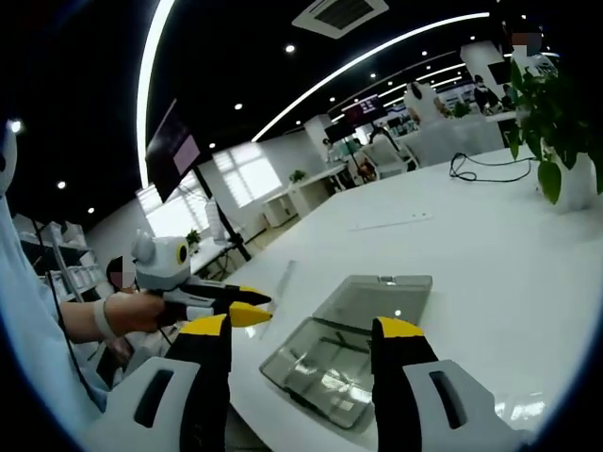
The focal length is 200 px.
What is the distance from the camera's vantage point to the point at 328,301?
32.2cm

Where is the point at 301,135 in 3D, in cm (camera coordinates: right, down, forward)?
(-0.3, -323.2, 622.9)

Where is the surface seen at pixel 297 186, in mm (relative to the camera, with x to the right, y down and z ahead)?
(-98, -888, 4016)

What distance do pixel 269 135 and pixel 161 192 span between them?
530.3cm

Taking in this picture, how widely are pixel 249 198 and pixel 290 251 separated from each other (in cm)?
472.6

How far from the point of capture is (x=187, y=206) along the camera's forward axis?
168.14 inches

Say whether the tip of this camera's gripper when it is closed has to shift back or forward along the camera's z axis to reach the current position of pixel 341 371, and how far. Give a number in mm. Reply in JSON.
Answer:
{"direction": "forward", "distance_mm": 88}

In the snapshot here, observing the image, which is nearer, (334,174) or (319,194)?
(334,174)

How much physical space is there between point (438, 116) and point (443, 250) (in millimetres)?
2074

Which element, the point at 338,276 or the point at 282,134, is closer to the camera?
the point at 338,276

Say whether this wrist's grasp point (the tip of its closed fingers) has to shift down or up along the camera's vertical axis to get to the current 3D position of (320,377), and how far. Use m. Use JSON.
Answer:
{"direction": "down", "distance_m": 0.140}

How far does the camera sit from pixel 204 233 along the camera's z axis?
14.635ft

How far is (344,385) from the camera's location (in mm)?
190

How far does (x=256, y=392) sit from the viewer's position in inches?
8.98

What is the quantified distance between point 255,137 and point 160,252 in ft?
19.22

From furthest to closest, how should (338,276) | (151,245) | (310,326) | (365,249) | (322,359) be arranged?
(365,249)
(338,276)
(310,326)
(322,359)
(151,245)

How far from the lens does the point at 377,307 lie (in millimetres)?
264

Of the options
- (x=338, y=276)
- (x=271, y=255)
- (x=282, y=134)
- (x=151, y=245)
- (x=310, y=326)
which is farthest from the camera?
(x=282, y=134)

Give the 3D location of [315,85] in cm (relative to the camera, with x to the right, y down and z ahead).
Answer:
(29.6, -328.2, 363.4)

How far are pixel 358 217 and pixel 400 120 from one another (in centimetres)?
583.6

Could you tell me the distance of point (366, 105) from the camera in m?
2.28

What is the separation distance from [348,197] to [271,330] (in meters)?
0.91

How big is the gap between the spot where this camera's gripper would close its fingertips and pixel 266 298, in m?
0.16

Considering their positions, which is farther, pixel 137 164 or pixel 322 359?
pixel 137 164

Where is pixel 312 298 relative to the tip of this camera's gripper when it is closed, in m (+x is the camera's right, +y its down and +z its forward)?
(0.018, 0.085, 0.288)

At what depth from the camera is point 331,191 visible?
15.008ft

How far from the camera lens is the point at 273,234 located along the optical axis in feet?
15.16
